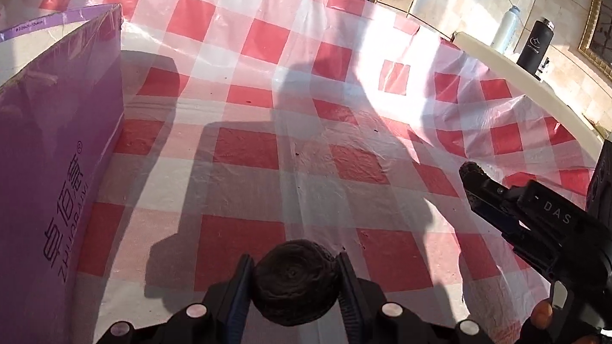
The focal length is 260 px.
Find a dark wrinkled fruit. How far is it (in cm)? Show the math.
Location: (295, 286)
Endpoints: (251, 293), (338, 271)
Apparent size = √((338 - 251)² + (293 - 271)²) = 90 px
True size ≈ 3.6 cm
Depth = focal length · true size / apparent size = 260 · 3.6 / 90 = 10.4 cm
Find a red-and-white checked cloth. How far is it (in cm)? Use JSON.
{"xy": [288, 109], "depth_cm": 30.6}
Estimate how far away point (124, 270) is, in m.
0.125
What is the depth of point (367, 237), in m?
0.195
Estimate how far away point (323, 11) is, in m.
0.301
